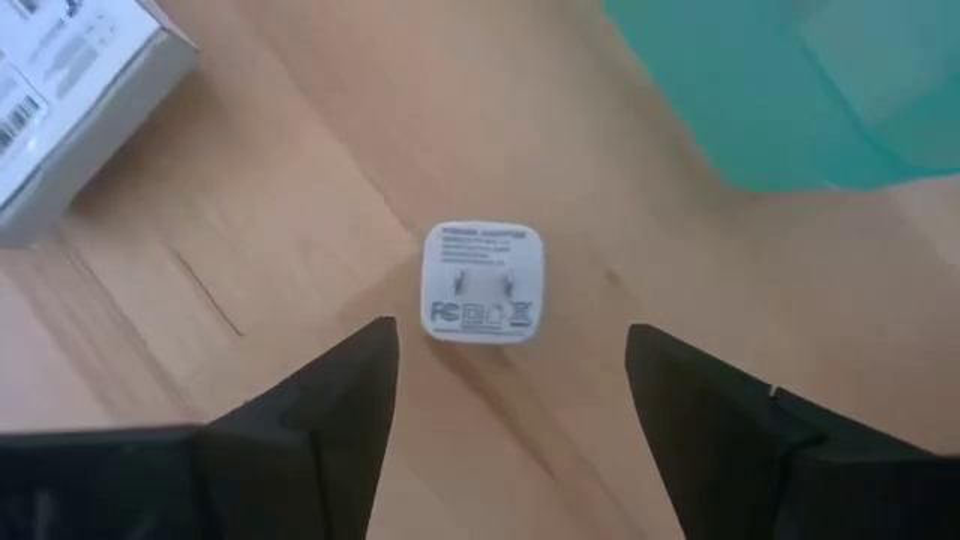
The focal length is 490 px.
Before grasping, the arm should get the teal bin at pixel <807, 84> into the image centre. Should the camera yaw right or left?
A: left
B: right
B
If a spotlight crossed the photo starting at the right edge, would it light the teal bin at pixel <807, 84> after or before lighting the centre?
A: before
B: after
A
